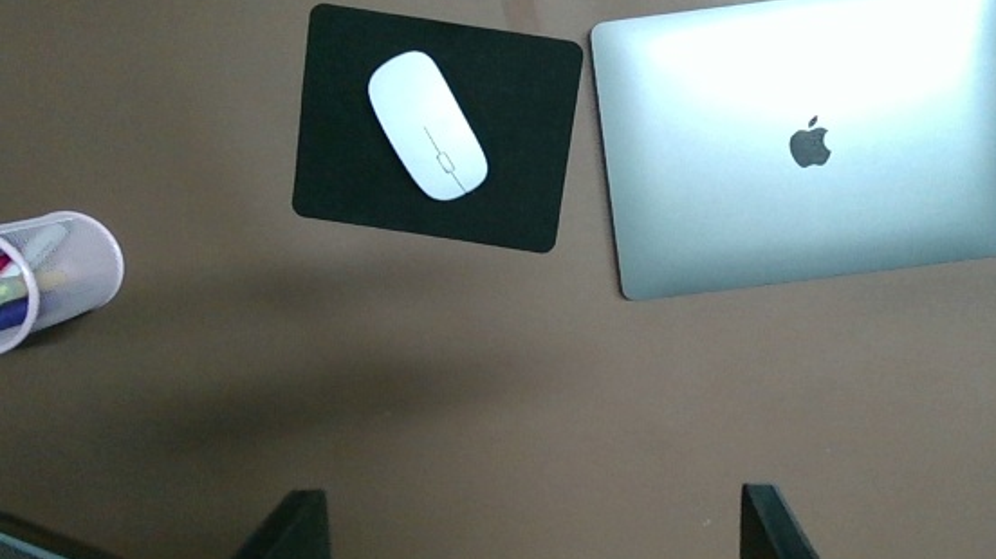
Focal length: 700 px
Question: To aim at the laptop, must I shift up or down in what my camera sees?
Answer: Up.

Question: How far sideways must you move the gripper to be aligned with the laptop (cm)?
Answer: Right by 17.2 cm.

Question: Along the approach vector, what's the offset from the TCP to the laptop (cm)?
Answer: 37.0 cm.

